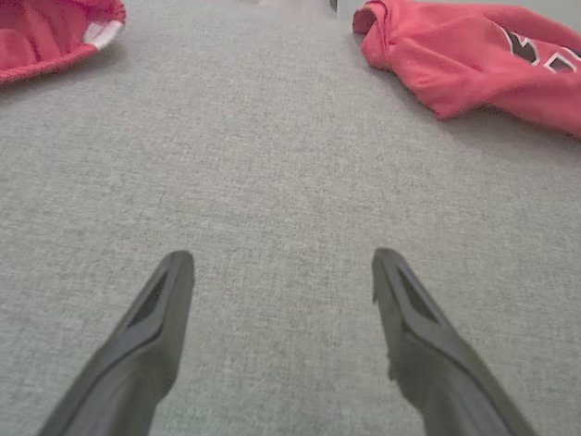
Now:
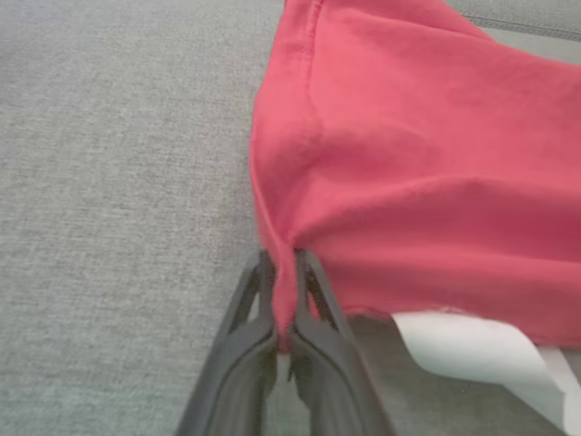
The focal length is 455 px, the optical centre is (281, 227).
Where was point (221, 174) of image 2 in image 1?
[301, 124]
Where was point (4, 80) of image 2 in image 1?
[146, 54]
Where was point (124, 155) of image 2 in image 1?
[235, 107]
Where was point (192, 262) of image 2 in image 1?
[285, 170]
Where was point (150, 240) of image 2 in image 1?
[257, 155]
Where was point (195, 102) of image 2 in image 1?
[280, 80]
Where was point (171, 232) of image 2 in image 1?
[271, 153]
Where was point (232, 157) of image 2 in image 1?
[308, 115]
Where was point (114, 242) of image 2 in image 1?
[235, 154]
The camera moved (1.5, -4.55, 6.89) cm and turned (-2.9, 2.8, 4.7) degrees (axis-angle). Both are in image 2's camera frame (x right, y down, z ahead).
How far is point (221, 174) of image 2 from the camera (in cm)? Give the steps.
In image 1: (301, 124)
Lens distortion: small
Without the rotation = (301, 124) rotated by (2.9, -2.8, -4.7) degrees = (269, 99)
Shift in y = 99 - 174 = -75 px
Pixels from centre = 99 - 227 = -128 px
Depth = (focal length · move down - pixels from centre · move ahead) / shift = (455 · (-4.55) - (-128) · 6.89) / (-75) = (-2070.25 - (-881.92)) / (-75) = -1188.33 / (-75) = 15.8 cm
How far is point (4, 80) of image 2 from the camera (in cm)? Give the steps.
In image 1: (146, 54)
Lens distortion: small
Without the rotation = (146, 54) rotated by (2.9, -2.8, -4.7) degrees = (103, 37)
Shift in x = 103 - 4 = 99 px
Pixels from centre = 103 - 281 = -178 px
Depth = (focal length · move right - pixels from centre · move ahead) / shift = (455 · 1.5 - (-178) · 6.89) / 99 = (682.5 - (-1226.42)) / 99 = 1908.92 / 99 = 19.3 cm
